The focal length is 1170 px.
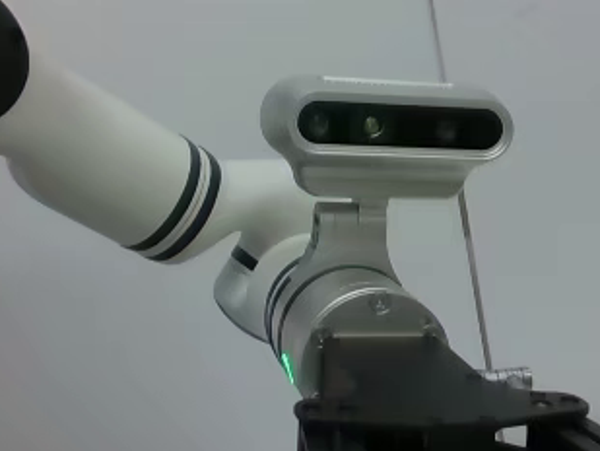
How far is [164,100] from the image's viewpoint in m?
0.882

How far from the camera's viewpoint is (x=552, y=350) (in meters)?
0.895

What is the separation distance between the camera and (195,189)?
1.865 ft

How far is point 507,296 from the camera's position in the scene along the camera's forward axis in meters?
0.892

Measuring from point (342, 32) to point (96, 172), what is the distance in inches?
14.89

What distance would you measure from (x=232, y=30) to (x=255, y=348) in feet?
0.784

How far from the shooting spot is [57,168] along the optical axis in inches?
20.88

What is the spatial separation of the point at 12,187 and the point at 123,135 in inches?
14.29

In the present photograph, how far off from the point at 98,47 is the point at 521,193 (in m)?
0.334

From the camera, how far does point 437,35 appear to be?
0.874 m

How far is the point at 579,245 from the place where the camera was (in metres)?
0.888

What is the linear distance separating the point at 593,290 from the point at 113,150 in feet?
1.558

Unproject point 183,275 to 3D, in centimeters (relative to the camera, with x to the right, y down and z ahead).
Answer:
(-8.7, 3.7, 88.5)

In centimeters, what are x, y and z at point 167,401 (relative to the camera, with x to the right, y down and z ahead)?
(-9.9, 13.2, 89.6)

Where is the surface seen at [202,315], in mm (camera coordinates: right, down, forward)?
(-72, 68, 889)

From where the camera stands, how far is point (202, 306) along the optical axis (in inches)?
34.95

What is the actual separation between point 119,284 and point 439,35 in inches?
11.92

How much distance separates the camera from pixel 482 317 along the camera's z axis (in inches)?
35.27
